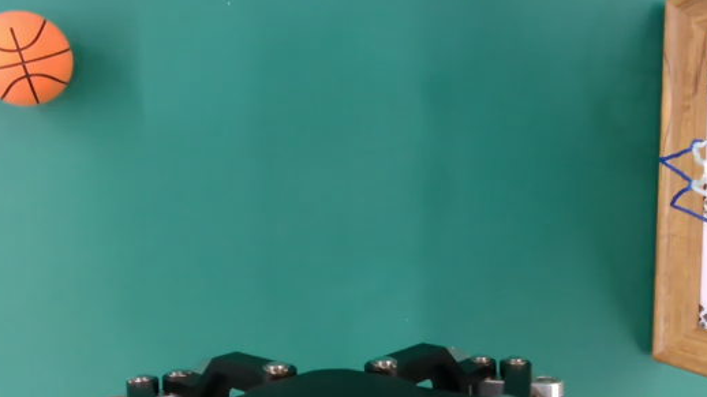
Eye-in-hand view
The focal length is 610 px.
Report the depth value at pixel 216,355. ~44.5 cm.
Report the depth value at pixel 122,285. ~44.0 cm.
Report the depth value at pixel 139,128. ~43.8 cm.
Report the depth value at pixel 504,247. ~45.3 cm.
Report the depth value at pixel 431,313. ~45.1 cm.
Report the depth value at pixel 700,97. ~43.3 cm.
